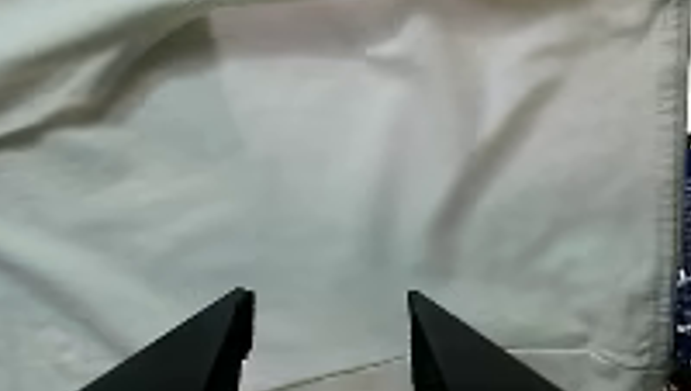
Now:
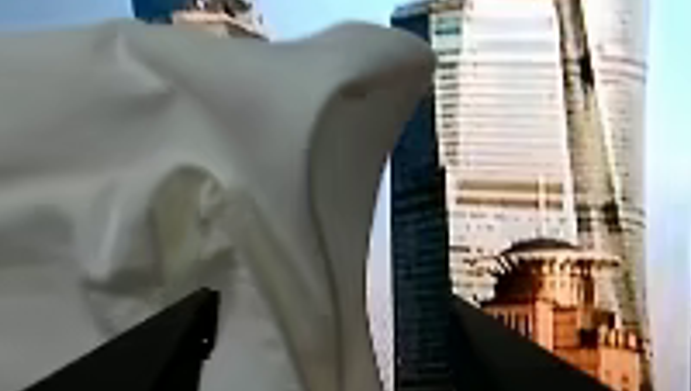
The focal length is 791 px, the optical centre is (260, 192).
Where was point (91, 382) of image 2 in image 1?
on the gripper
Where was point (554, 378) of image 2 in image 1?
on the gripper
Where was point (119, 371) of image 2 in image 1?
on the gripper
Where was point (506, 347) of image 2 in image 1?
on the gripper
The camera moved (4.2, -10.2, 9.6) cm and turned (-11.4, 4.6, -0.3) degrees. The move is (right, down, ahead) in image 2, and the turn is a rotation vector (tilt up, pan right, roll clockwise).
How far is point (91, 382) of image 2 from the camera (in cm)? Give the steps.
In image 1: it moves with the camera, so can't triangulate
Estimated depth ≈ 11.9 cm
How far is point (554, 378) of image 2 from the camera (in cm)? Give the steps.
In image 1: it moves with the camera, so can't triangulate
Estimated depth ≈ 12.1 cm
